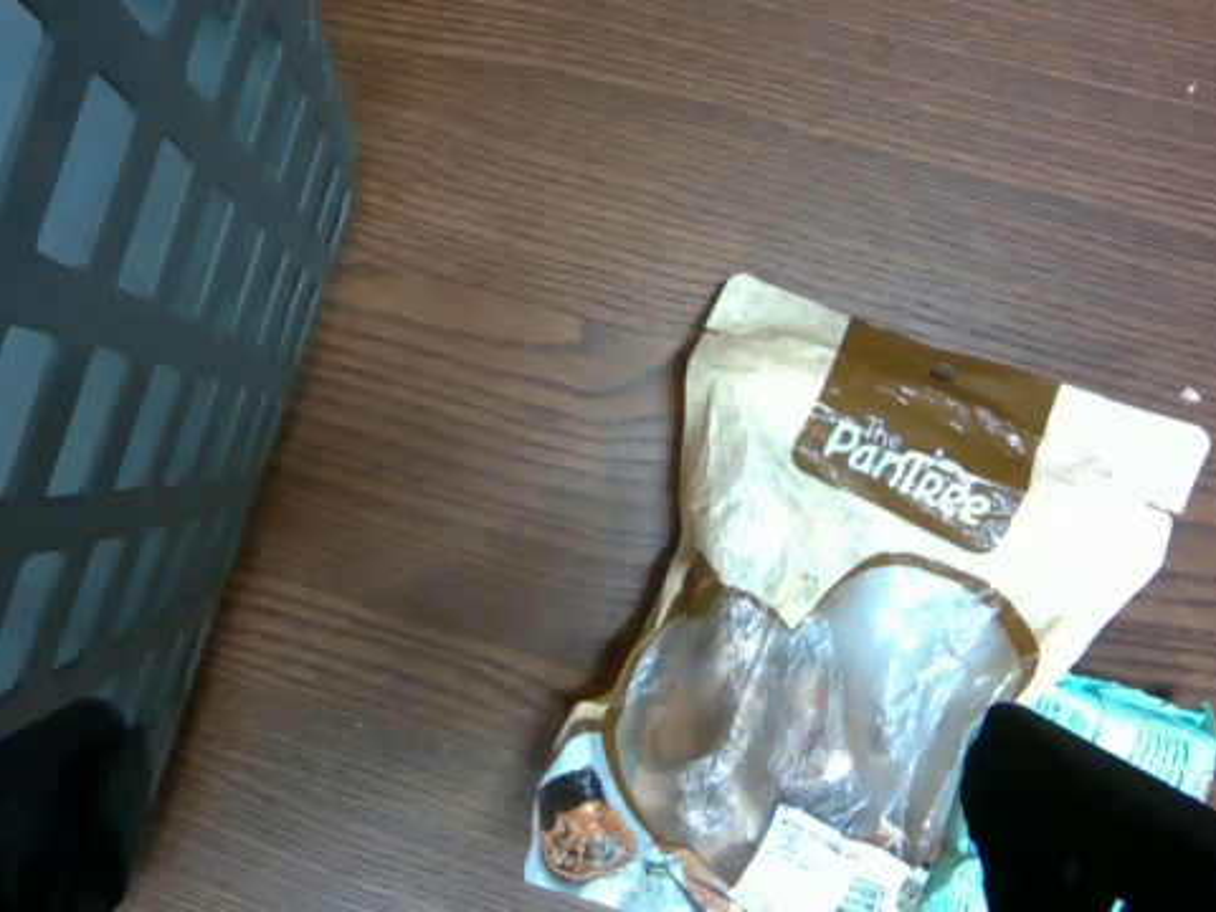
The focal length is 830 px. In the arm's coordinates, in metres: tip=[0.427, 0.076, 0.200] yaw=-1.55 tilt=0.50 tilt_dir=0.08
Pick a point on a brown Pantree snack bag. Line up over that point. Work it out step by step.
Brown Pantree snack bag: at (933, 497)
Where the gripper would land: (541, 577)
Error right in the image ~ 0.125 m
Error up in the image ~ 0.030 m
Image right, in the arm's axes = (cos(yaw), sin(yaw)) = (cos(-1.55), sin(-1.55)) = (0.021, -1.000)
Image up, in the arm's axes = (-sin(yaw), cos(yaw)) = (1.000, 0.021)
Move = error right * image right + error up * image up = 0.125 * (0.021, -1.000) + 0.030 * (1.000, 0.021) = (0.033, -0.124) m
Goal = tip + move = (0.427, 0.076) + (0.033, -0.124) = (0.460, -0.048) m
Distance to move = sqrt(0.033**2 + (-0.124)**2) = 0.128 m
Lined up before moving (within 0.02 m)? 0.128 >= 0.02, so no
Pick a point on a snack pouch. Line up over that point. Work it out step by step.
Snack pouch: at (1164, 735)
Where the gripper would land: (541, 577)
Error right in the image ~ 0.201 m
Error up in the image ~ -0.045 m
Image right, in the arm's axes = (cos(yaw), sin(yaw)) = (cos(-1.55), sin(-1.55)) = (0.021, -1.000)
Image up, in the arm's axes = (-sin(yaw), cos(yaw)) = (1.000, 0.021)
Move = error right * image right + error up * image up = 0.201 * (0.021, -1.000) + (-0.045) * (1.000, 0.021) = (-0.041, -0.202) m
Goal = tip + move = (0.427, 0.076) + (-0.041, -0.202) = (0.386, -0.126) m
Distance to move = sqrt((-0.041)**2 + (-0.202)**2) = 0.206 m
Lined up before moving (within 0.02 m)? 0.206 >= 0.02, so no
